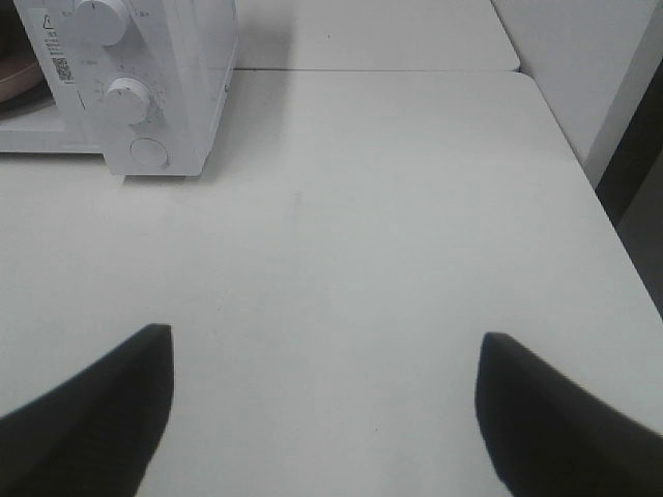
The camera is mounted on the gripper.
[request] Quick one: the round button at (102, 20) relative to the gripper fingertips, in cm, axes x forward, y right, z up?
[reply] (27.5, -17.4, 18.9)
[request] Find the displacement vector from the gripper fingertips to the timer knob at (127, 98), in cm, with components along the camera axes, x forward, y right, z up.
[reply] (32.4, -17.4, 14.2)
